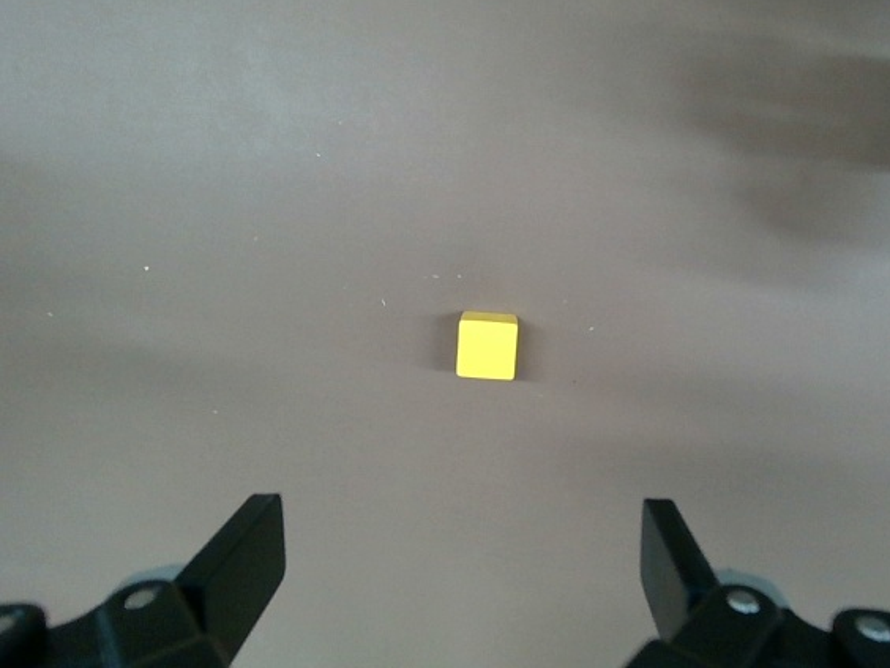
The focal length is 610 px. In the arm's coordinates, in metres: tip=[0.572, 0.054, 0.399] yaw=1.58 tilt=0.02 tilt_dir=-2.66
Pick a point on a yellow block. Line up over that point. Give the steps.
Yellow block: pixel (489, 335)
Where the gripper would land: (495, 318)
Error right in the picture ≈ -0.004 m
Error up in the picture ≈ -0.013 m
Picture right, in the arm's axes = (cos(yaw), sin(yaw)) = (cos(1.58), sin(1.58)) = (-0.009, 1.000)
Picture up, in the arm's axes = (-sin(yaw), cos(yaw)) = (-1.000, -0.009)
Move = error right * picture right + error up * picture up = -0.004 * (-0.009, 1.000) + (-0.013) * (-1.000, -0.009) = (0.013, -0.004) m
Target = tip + move = (0.572, 0.054) + (0.013, -0.004) = (0.585, 0.050) m
Length of the move = sqrt(0.013^2 + (-0.004)^2) = 0.014 m
Already lined up (within 0.02 m)? 0.014 < 0.02, so yes
